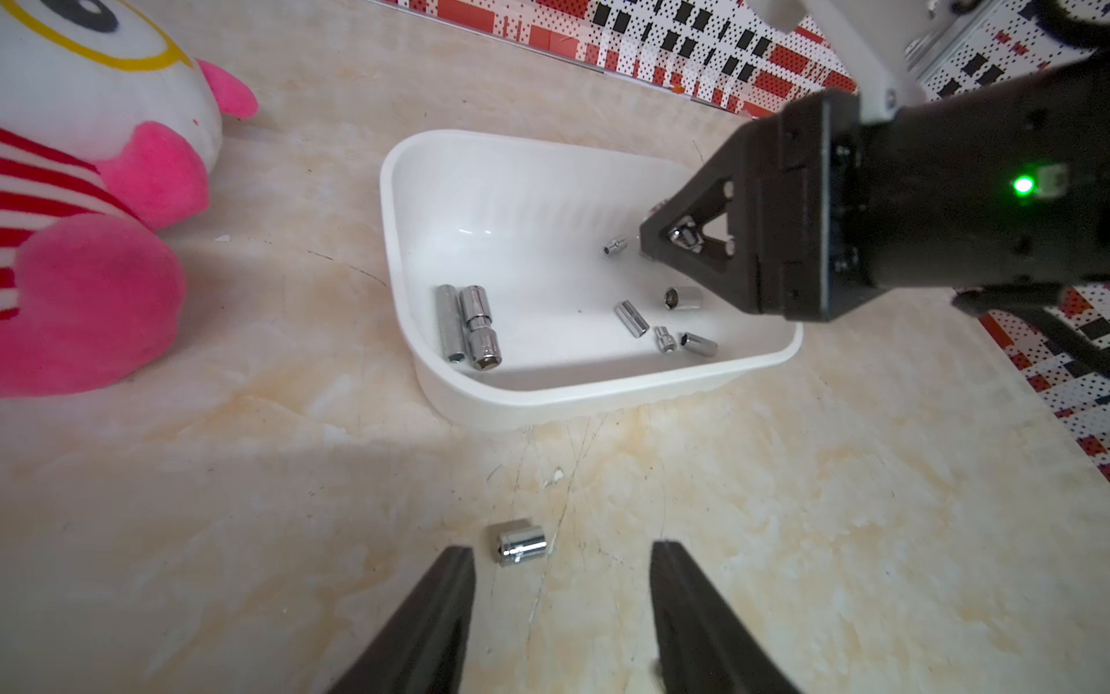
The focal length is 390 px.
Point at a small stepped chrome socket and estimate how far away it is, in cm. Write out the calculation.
Position in the image: (472, 297)
Opposite edges: (471, 285), (488, 369)
Apparent span = √((488 - 471)² + (369 - 285)²) = 86 px
Actual span ≈ 5.0 cm
Distance from the camera = focal length · actual span / apparent span = 390 · 5.0 / 86 = 22.7 cm
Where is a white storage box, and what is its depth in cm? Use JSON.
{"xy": [503, 213], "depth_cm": 27.1}
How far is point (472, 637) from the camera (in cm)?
16.5
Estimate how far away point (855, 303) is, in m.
0.140
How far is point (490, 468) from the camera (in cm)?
20.2
